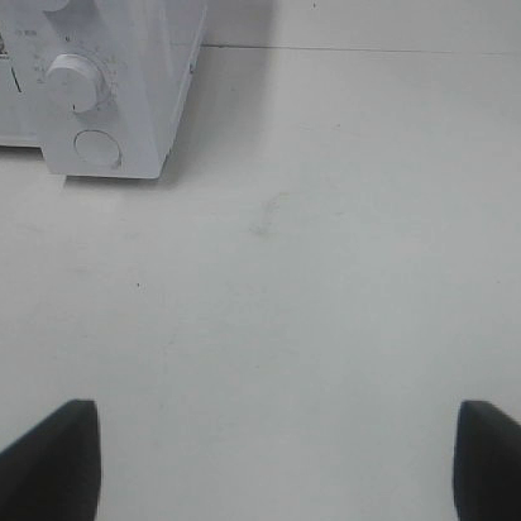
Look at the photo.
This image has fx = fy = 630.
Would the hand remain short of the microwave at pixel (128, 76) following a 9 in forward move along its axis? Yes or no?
yes
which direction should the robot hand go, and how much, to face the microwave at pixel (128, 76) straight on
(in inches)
left: 3.9 in and up: 1.8 in
